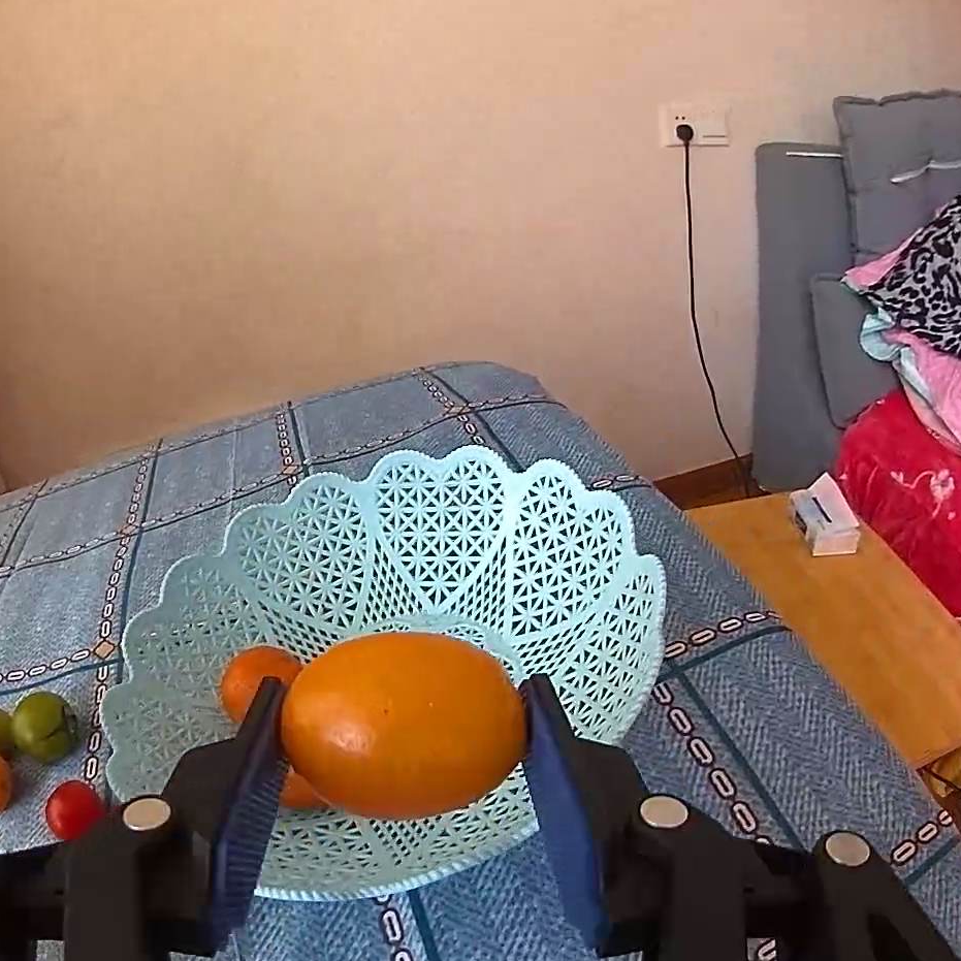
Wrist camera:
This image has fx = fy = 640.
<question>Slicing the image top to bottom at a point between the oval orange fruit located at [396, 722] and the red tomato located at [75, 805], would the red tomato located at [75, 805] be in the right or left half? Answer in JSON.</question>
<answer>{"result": "left"}</answer>
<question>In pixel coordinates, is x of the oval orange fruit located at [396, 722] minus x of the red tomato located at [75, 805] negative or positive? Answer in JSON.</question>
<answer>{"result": "positive"}</answer>
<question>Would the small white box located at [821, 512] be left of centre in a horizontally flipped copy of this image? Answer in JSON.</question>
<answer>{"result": "yes"}</answer>
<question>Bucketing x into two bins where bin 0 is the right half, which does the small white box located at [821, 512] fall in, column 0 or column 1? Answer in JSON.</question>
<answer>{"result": "column 0"}</answer>
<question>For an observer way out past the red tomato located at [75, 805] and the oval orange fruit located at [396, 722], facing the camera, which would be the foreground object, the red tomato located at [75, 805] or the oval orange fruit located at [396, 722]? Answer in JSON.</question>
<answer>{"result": "the red tomato"}</answer>
